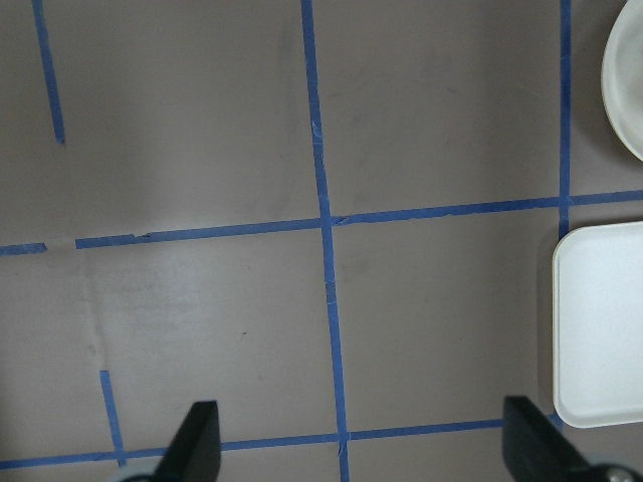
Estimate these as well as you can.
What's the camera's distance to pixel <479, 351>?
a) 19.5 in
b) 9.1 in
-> a)
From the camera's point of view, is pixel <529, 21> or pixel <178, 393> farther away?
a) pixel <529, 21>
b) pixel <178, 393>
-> b)
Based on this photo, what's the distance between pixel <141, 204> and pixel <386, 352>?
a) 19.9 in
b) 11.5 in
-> b)
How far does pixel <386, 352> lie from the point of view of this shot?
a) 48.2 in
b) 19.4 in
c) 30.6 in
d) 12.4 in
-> b)
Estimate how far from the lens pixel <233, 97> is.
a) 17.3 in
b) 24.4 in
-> a)
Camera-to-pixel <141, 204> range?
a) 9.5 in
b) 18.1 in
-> b)
